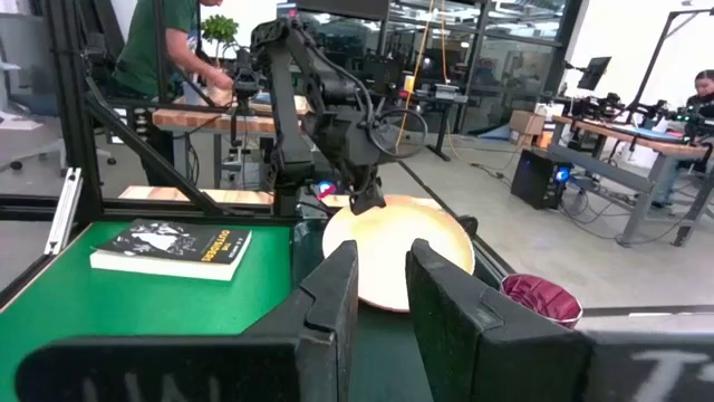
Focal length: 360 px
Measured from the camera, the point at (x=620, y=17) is four hundred sixteen centimetres away.
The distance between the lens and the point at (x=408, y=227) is sixty-one centimetres.
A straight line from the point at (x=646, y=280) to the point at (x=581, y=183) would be one hundred twenty-six centimetres long.
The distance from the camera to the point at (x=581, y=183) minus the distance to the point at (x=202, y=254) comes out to two hundred ninety-one centimetres.
